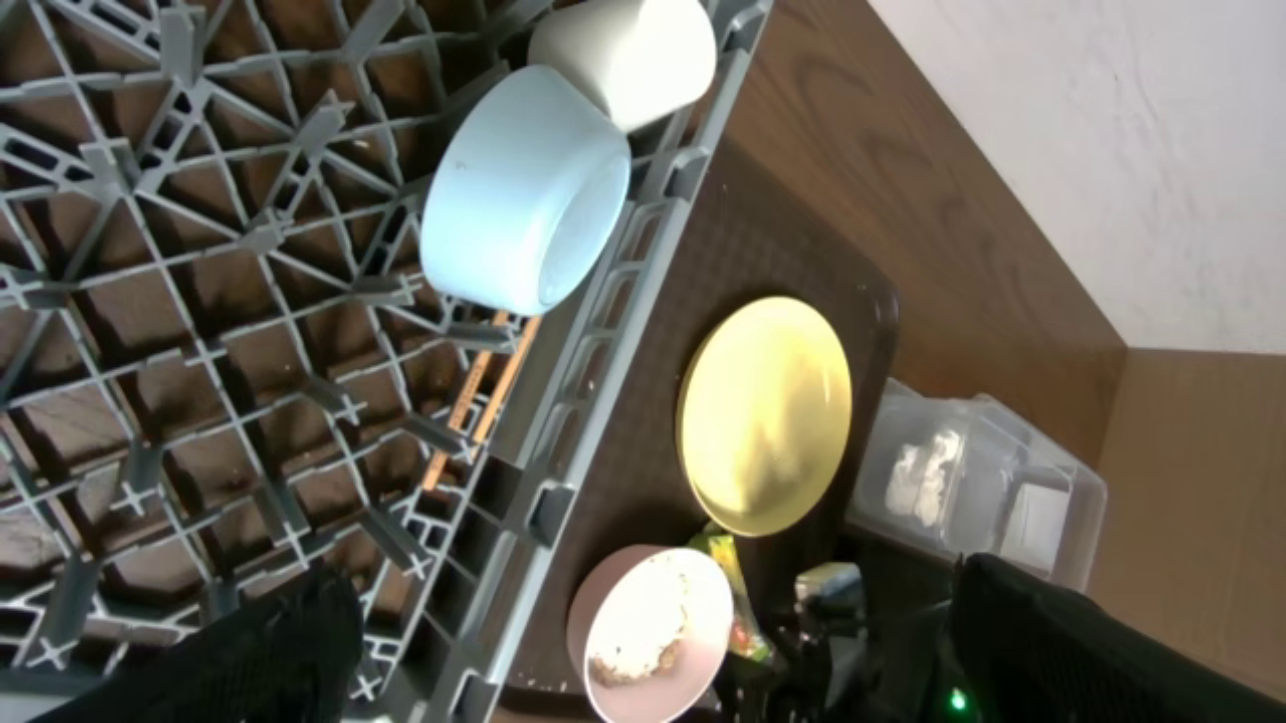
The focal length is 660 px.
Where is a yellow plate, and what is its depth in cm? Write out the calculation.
Pixel: (766, 398)
Endpoints: (764, 300), (764, 533)
Apparent size = 533 − 300 = 233 px
Actual size ≈ 18.0 cm
Depth = focal length × actual size ÷ apparent size = 660 × 18.0 ÷ 233 = 51.0 cm
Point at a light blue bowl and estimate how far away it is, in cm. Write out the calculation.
Pixel: (525, 201)
Endpoints: (474, 300), (578, 93)
Apparent size = √((578 − 474)² + (300 − 93)²) = 232 px
Actual size ≈ 10.1 cm
Depth = focal length × actual size ÷ apparent size = 660 × 10.1 ÷ 232 = 28.7 cm
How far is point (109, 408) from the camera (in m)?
0.28
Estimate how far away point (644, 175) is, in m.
0.38
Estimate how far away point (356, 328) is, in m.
0.34
